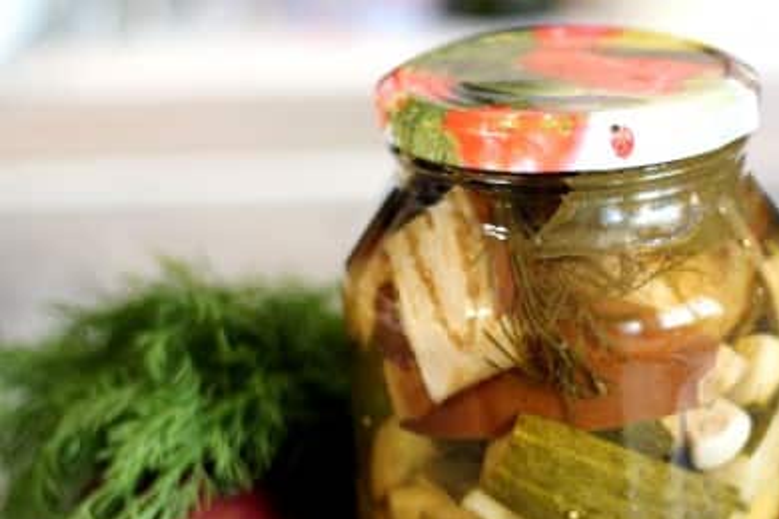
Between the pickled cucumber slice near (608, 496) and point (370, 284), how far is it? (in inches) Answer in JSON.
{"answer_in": 3}
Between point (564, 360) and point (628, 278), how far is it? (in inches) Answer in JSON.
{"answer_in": 1}
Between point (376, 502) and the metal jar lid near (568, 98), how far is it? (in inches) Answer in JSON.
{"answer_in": 4}
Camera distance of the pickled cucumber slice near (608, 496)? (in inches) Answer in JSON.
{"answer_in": 21}
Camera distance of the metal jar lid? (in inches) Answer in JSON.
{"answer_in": 21}
